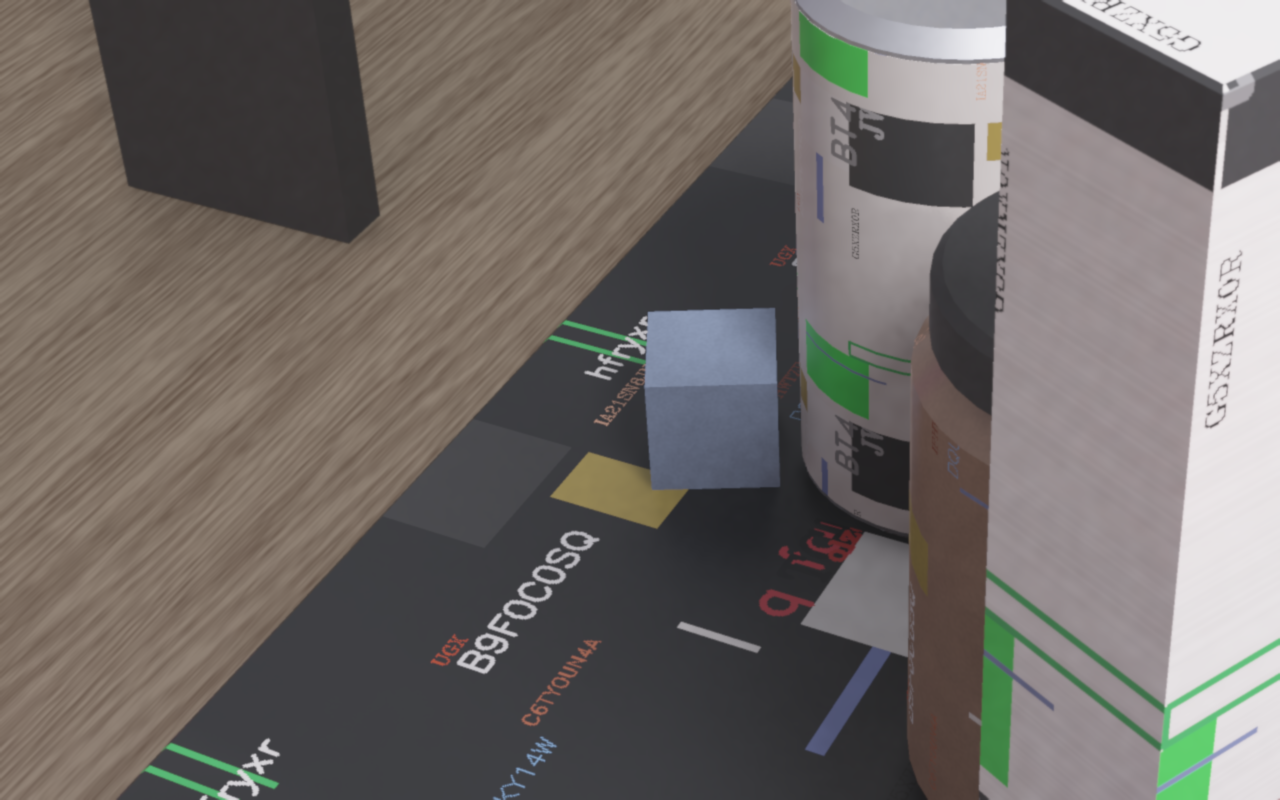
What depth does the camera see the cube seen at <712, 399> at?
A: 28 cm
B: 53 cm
B: 53 cm
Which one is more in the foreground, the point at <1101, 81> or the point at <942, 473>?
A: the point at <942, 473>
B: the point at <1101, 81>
B: the point at <1101, 81>
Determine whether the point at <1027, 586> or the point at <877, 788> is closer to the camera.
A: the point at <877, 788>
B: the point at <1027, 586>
B: the point at <1027, 586>
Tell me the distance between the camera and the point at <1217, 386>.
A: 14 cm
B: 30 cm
B: 30 cm
